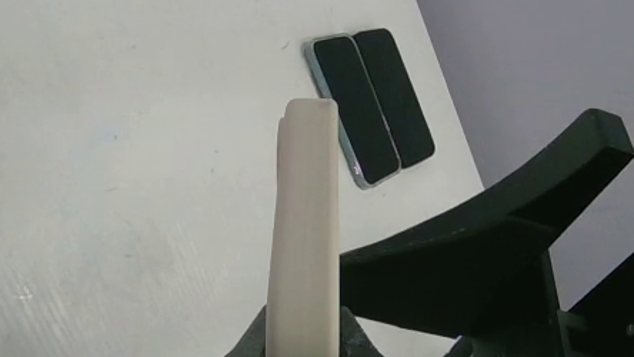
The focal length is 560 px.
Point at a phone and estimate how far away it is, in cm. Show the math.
Location: (333, 57)
Edge pixels: (325, 37), (381, 181)
Size in the image = √((381 − 325)² + (181 − 37)²) = 155 px
Real size ≈ 15.0 cm
Depth = focal length × real size / size in the image = 560 × 15.0 / 155 = 54.2 cm
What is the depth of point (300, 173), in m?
0.114
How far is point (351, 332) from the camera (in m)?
0.119
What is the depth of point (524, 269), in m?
0.191
